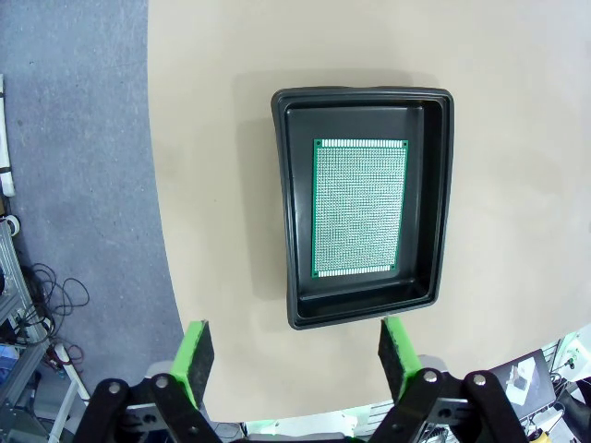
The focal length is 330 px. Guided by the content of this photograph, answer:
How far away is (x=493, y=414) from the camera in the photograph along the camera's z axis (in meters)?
0.08

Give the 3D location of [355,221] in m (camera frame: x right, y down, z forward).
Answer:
(0.050, -0.004, 0.277)

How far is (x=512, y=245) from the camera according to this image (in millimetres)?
322

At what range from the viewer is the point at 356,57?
0.757 ft

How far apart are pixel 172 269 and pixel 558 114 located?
0.43 meters

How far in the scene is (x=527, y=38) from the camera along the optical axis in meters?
0.24

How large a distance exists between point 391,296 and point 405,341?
18.3cm

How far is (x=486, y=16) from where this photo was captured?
227mm

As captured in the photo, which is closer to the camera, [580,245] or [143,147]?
[580,245]

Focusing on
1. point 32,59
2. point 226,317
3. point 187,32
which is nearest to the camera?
point 187,32

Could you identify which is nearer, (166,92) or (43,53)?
(166,92)

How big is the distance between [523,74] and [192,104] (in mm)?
311

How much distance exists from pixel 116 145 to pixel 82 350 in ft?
3.27

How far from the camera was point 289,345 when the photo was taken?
0.32m

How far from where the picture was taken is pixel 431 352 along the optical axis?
357 mm

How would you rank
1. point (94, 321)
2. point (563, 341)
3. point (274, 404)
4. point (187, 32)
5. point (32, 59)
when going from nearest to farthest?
point (187, 32) → point (274, 404) → point (563, 341) → point (32, 59) → point (94, 321)

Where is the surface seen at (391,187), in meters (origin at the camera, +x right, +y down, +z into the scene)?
(0.080, -0.032, 0.271)

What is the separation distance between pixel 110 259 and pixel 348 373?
1.11 metres

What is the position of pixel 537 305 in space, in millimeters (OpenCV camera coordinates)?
(342, 113, 373)

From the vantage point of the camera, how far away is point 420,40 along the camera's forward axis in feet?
0.76

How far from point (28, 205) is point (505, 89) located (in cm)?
146.5

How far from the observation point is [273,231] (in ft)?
0.89
